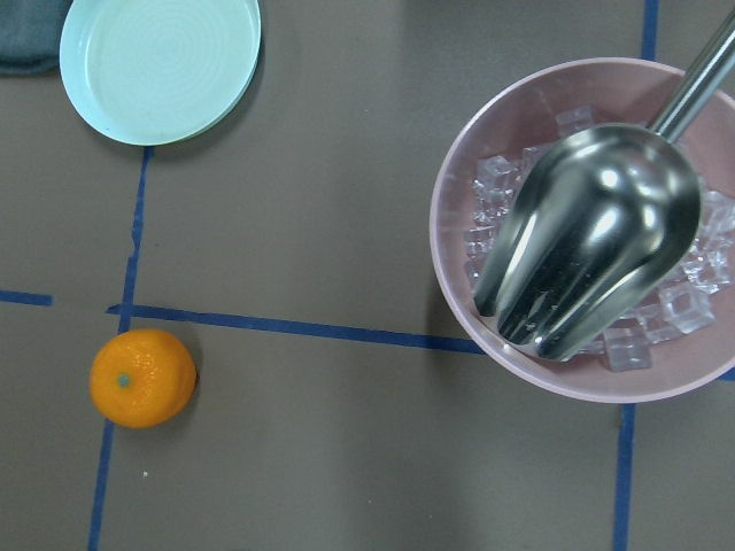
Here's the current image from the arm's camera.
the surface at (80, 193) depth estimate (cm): 47
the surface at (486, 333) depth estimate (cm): 32
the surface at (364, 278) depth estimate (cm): 42
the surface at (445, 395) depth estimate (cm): 40
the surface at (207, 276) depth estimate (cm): 44
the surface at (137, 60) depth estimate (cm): 47
